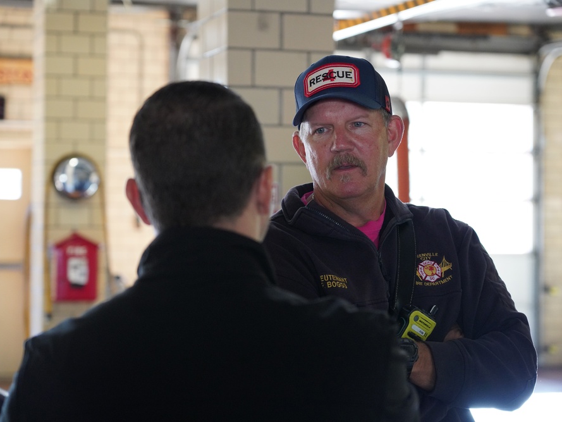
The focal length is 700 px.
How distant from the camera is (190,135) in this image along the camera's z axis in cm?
98

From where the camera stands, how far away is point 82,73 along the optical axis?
5.15 meters

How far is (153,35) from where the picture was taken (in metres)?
7.67

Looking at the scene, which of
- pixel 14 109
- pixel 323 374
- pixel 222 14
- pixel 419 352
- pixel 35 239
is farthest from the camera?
pixel 14 109

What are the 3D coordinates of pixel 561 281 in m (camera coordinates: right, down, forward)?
(3.55, 0.89, 8.87)

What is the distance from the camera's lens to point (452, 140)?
8617mm

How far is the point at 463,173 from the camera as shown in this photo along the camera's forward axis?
8647 mm

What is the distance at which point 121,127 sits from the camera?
7.54m

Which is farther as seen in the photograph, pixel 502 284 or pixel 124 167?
pixel 124 167

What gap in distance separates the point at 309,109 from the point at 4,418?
3.89ft

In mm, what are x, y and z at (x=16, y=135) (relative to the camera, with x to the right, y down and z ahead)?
(-2832, -806, 7573)

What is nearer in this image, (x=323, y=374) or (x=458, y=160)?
(x=323, y=374)

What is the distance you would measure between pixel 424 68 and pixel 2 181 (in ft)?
16.6

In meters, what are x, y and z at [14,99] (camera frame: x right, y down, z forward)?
(-2.84, -1.19, 7.51)

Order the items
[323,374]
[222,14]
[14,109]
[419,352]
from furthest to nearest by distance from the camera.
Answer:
[14,109], [222,14], [419,352], [323,374]

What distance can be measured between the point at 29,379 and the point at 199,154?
0.37 metres

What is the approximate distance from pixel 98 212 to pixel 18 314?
3235 mm

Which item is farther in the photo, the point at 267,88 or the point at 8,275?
the point at 8,275

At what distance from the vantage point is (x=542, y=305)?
881 cm

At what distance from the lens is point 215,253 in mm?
947

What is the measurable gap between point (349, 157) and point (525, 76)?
25.3 feet

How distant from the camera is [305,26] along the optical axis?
10.1 feet

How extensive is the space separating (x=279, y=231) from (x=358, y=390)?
0.85 m
